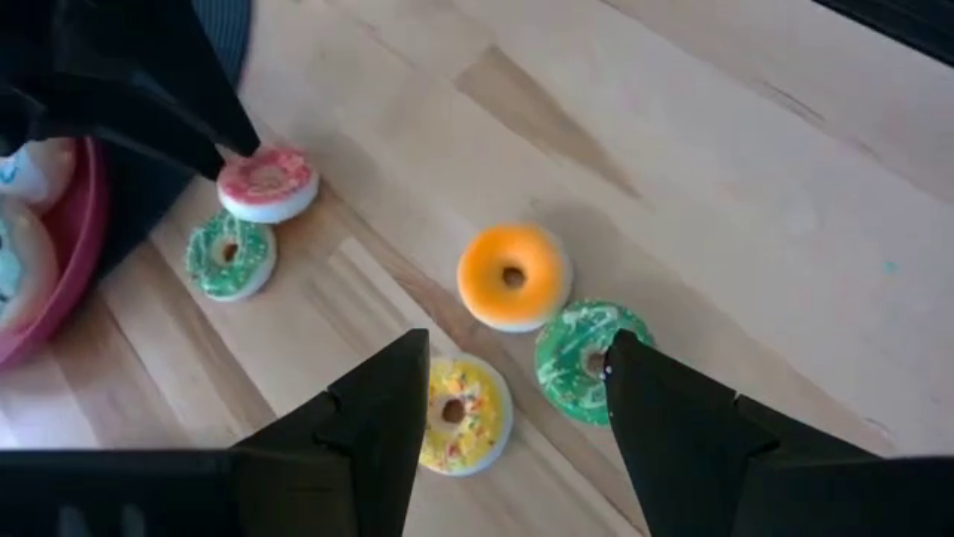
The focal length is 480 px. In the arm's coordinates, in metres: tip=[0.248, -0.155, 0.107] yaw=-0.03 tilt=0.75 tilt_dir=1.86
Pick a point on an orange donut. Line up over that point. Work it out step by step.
Orange donut: at (515, 269)
Where the gripper would land: (569, 395)
Offset right in the picture ≈ -0.021 m
Offset up in the picture ≈ 0.054 m
Picture right, in the arm's axes = (cos(yaw), sin(yaw)) = (cos(-0.03), sin(-0.03)) = (1.000, -0.030)
Picture up, in the arm's axes = (-sin(yaw), cos(yaw)) = (0.030, 1.000)
Move = offset right · picture right + offset up · picture up = -0.021 · (1.000, -0.030) + 0.054 · (0.030, 1.000) = (-0.019, 0.055) m
Goal = tip + move = (0.248, -0.155) + (-0.019, 0.055) = (0.229, -0.100) m
Length of the move = √((-0.019)² + 0.055²) = 0.058 m
Lined up before moving (within 0.02 m)? 0.058 ≥ 0.02, so no
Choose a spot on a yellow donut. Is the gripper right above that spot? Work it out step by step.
Yellow donut: at (468, 425)
Where the gripper would land: (569, 395)
Offset right in the picture ≈ -0.041 m
Offset up in the picture ≈ -0.011 m
Picture right, in the arm's axes = (cos(yaw), sin(yaw)) = (cos(-0.03), sin(-0.03)) = (1.000, -0.030)
Picture up, in the arm's axes = (-sin(yaw), cos(yaw)) = (0.030, 1.000)
Move = offset right · picture right + offset up · picture up = -0.041 · (1.000, -0.030) + (-0.011) · (0.030, 1.000) = (-0.041, -0.010) m
Goal = tip + move = (0.248, -0.155) + (-0.041, -0.010) = (0.207, -0.165) m
Length of the move = √((-0.041)² + (-0.010)²) = 0.042 m
Lined up (within 0.02 m)? 0.042 ≥ 0.02, so no
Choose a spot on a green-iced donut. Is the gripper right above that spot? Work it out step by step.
Green-iced donut: at (574, 340)
Where the gripper would land: (569, 395)
Offset right in the picture ≈ 0.003 m
Offset up in the picture ≈ 0.020 m
Picture right, in the arm's axes = (cos(yaw), sin(yaw)) = (cos(-0.03), sin(-0.03)) = (1.000, -0.030)
Picture up, in the arm's axes = (-sin(yaw), cos(yaw)) = (0.030, 1.000)
Move = offset right · picture right + offset up · picture up = 0.003 · (1.000, -0.030) + 0.020 · (0.030, 1.000) = (0.004, 0.020) m
Goal = tip + move = (0.248, -0.155) + (0.004, 0.020) = (0.252, -0.135) m
Length of the move = √(0.004² + 0.020²) = 0.02040 m
Lined up (within 0.02 m)? 0.02040 ≥ 0.02, so no
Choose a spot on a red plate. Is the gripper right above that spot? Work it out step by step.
Red plate: at (75, 221)
Where the gripper would land: (569, 395)
Offset right in the picture ≈ -0.288 m
Offset up in the picture ≈ 0.108 m
Picture right, in the arm's axes = (cos(yaw), sin(yaw)) = (cos(-0.03), sin(-0.03)) = (1.000, -0.030)
Picture up, in the arm's axes = (-sin(yaw), cos(yaw)) = (0.030, 1.000)
Move = offset right · picture right + offset up · picture up = -0.288 · (1.000, -0.030) + 0.108 · (0.030, 1.000) = (-0.285, 0.117) m
Goal = tip + move = (0.248, -0.155) + (-0.285, 0.117) = (-0.037, -0.038) m
Length of the move = √((-0.285)² + 0.117²) = 0.308 m
Lined up (within 0.02 m)? 0.308 ≥ 0.02, so no
